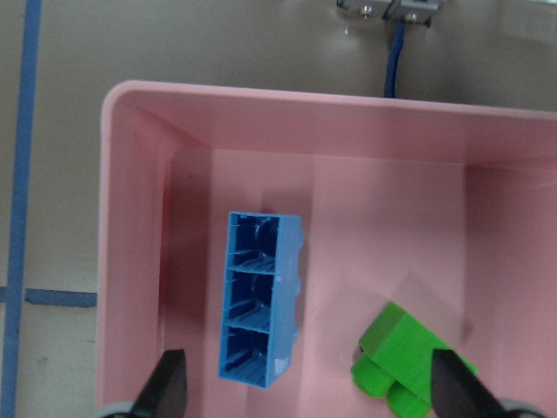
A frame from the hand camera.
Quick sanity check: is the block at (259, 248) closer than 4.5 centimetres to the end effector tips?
no
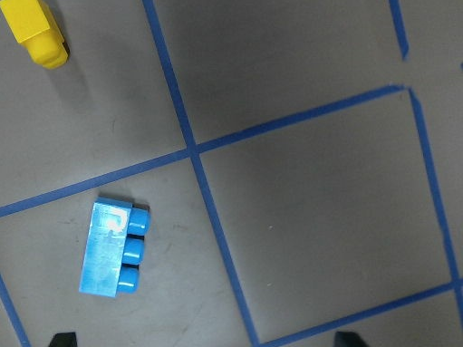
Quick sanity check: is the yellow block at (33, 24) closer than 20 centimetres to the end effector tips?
no
